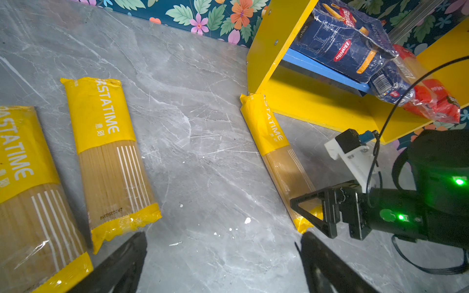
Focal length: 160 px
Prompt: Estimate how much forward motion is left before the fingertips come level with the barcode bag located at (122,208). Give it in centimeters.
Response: 10cm

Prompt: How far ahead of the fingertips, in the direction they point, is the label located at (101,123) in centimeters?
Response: 19cm

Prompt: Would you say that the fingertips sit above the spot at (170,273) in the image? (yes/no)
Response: yes

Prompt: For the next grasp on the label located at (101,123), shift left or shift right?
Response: left

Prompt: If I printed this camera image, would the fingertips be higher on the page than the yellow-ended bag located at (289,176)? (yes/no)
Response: no

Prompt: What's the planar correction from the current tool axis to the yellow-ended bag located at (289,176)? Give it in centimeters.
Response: right: 13cm, down: 11cm

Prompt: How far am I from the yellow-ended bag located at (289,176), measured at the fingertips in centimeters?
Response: 28cm

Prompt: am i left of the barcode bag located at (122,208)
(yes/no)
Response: no

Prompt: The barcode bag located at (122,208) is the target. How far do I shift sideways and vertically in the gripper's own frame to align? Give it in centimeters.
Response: left: 13cm, down: 8cm

